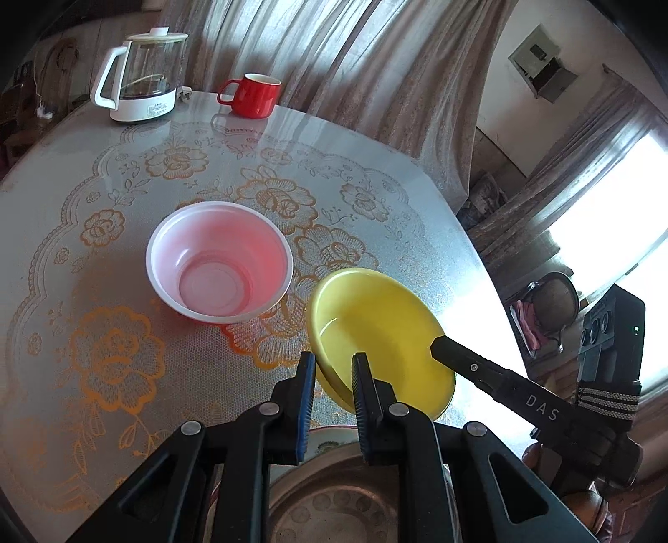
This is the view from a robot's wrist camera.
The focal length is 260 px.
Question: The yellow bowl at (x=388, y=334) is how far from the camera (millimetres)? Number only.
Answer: 185

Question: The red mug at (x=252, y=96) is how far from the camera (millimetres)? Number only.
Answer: 360

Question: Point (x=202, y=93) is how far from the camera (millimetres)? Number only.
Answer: 395

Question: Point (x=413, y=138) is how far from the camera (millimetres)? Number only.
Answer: 1363

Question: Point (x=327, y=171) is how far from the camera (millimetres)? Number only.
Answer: 401

